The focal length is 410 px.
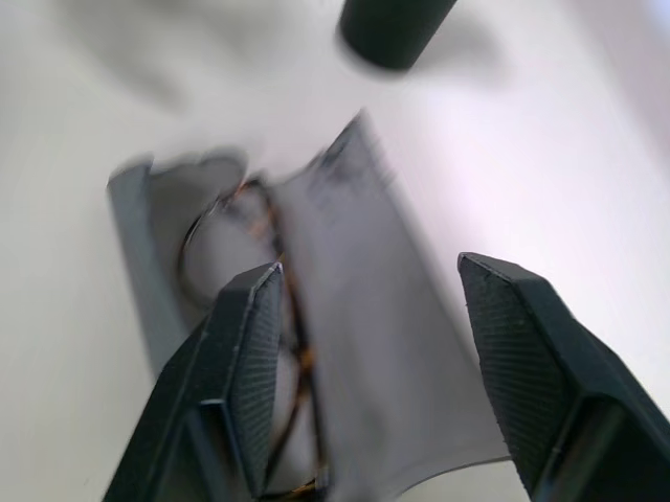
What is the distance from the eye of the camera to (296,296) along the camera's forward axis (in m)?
0.190

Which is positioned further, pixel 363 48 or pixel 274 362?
pixel 363 48

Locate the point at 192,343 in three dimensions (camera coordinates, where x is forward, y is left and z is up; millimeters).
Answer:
(68, 23, -15)

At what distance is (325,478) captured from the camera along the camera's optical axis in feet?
0.524

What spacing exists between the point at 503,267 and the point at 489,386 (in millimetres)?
25

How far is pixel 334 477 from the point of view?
0.160 m

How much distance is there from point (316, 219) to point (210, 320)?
146 mm

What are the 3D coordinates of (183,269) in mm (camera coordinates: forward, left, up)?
(172, 61, -8)

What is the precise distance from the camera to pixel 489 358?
85mm

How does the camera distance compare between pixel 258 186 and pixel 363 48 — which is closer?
pixel 258 186

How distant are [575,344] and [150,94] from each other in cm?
22.0

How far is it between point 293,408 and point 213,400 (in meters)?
0.117

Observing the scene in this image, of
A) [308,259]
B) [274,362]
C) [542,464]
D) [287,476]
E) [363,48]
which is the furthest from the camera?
[363,48]

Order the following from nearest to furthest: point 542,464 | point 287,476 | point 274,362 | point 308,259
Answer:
point 542,464
point 274,362
point 287,476
point 308,259

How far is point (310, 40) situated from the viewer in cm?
28.0

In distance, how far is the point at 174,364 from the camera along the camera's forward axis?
0.214 feet

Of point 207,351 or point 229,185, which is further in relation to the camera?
point 229,185

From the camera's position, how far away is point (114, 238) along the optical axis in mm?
169

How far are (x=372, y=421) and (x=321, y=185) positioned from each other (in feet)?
0.390

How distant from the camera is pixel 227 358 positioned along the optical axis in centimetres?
6.5

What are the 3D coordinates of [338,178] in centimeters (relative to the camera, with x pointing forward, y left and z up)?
(22.4, -0.5, 3.9)

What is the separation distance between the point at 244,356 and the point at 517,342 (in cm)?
4.7

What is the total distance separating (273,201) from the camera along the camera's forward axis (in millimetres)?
209
